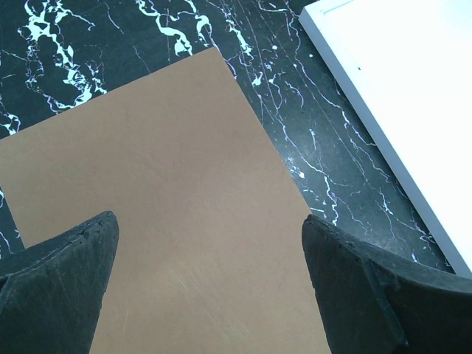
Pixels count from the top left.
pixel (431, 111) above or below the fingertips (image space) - Above.
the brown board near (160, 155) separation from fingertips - 0.238 m.
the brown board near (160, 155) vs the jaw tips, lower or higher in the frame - Higher.
